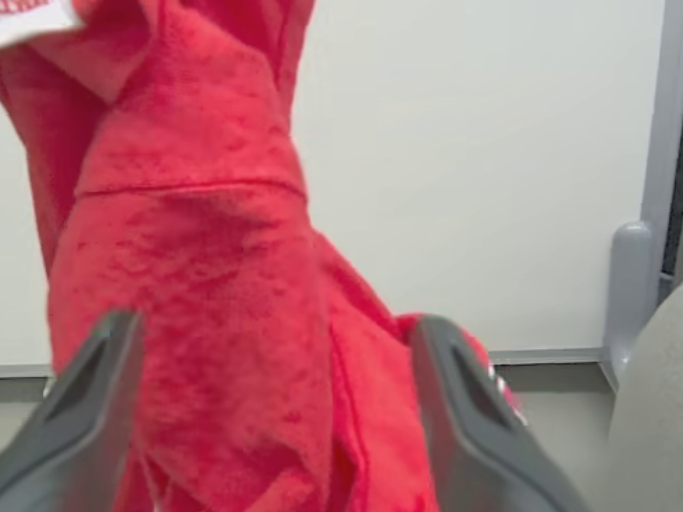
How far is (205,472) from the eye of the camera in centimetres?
12.3

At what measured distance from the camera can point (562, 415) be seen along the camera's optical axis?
2.799 feet

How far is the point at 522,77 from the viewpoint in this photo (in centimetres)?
69.5

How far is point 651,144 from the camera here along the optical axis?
28.26 inches

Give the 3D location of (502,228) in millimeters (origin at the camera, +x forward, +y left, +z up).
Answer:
(770, -176, 29)

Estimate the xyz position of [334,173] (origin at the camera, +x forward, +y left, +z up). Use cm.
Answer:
(75.2, 1.0, 9.0)

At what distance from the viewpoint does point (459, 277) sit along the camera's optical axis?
0.801 meters

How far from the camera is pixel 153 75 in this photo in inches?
4.69

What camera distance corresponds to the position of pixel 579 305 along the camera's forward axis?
80.7 centimetres

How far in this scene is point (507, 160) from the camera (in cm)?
73.4

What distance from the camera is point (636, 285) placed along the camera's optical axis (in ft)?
2.579
